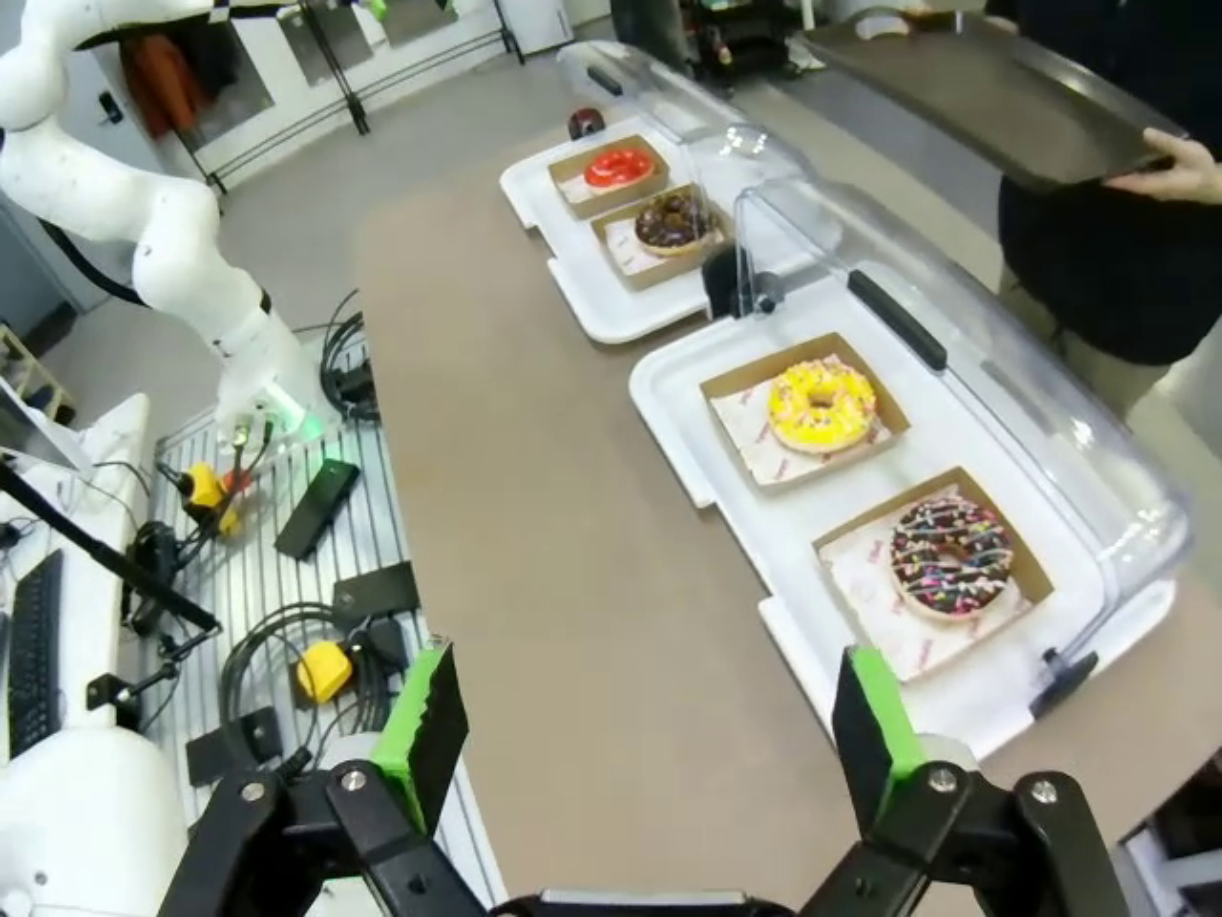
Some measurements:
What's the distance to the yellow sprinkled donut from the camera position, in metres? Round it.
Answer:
~0.60m
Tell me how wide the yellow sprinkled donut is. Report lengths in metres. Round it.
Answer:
~0.09m
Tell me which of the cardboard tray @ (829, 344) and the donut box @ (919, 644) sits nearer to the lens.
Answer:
the donut box
